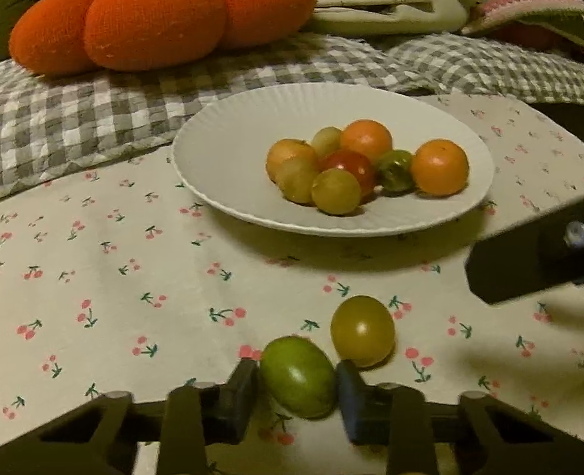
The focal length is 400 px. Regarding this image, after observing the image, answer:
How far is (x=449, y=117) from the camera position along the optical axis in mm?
287

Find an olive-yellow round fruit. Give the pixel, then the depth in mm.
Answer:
(362, 330), 155 mm

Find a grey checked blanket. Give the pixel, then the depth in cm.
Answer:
(10, 125), 28.0 cm

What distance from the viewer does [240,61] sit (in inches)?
14.46

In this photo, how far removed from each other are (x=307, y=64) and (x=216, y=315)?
0.291 m

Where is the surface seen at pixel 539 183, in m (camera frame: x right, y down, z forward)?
(0.209, -0.050, 0.288)

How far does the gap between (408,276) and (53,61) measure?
35.1cm

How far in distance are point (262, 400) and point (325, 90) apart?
0.884 ft

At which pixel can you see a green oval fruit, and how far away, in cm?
(298, 383), 13.6 cm

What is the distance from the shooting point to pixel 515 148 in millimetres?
335

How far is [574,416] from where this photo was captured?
13.4 centimetres

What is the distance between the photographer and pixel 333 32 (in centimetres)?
53.3

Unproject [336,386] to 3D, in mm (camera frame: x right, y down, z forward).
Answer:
(17, 55, 140)

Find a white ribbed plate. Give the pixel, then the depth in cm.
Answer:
(228, 152), 27.0 cm

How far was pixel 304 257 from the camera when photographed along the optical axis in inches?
8.57

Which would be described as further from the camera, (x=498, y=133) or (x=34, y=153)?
(x=498, y=133)

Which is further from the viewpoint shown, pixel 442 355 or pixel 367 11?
pixel 367 11

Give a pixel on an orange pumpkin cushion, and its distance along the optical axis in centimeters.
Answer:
(159,8), 27.8 centimeters

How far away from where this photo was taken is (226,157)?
0.861 ft

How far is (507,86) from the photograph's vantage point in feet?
1.439

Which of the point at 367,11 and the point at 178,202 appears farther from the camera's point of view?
the point at 367,11

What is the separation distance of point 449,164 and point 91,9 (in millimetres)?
310
